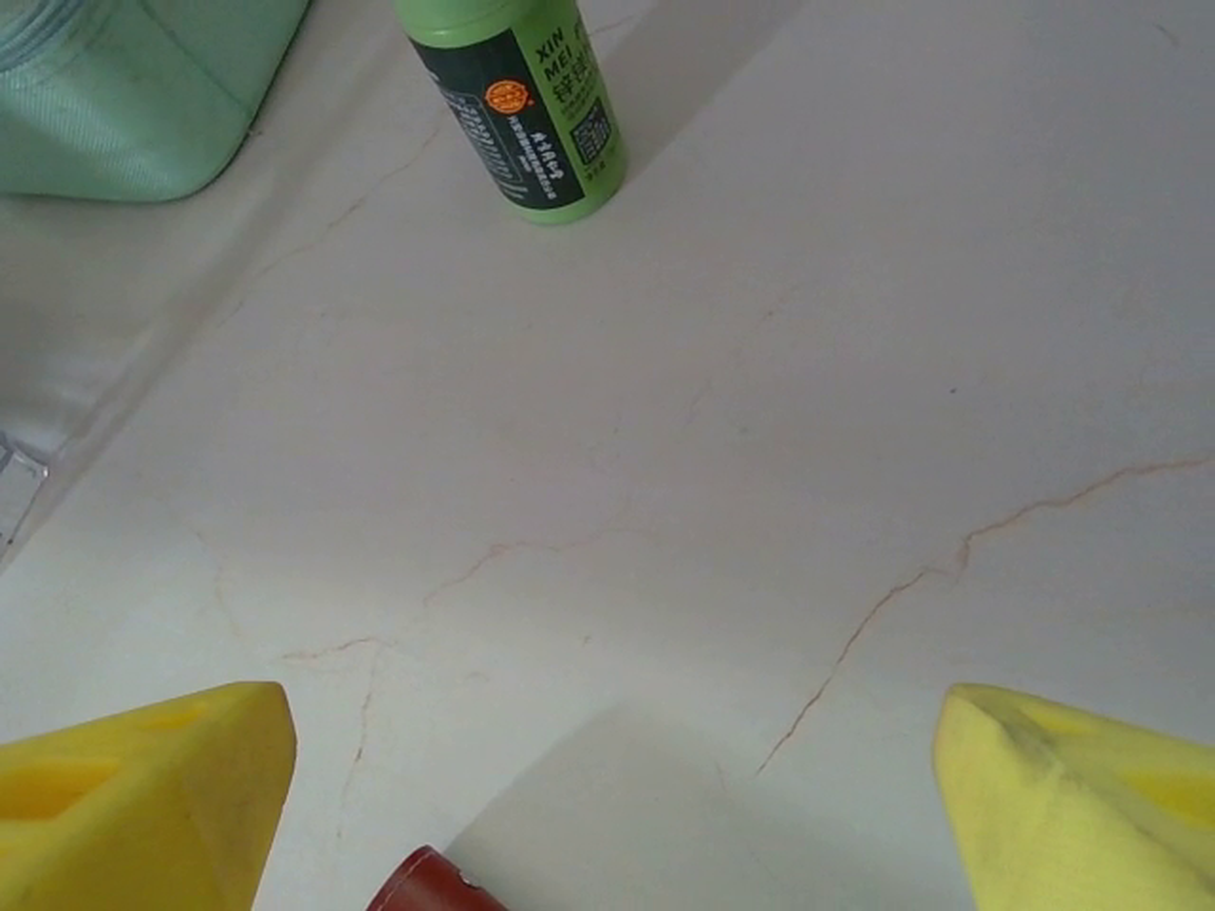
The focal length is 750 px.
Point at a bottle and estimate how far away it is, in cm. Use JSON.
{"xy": [513, 65], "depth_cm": 21.2}
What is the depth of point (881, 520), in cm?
21.3
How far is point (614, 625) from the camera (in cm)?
22.3
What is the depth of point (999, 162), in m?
0.24
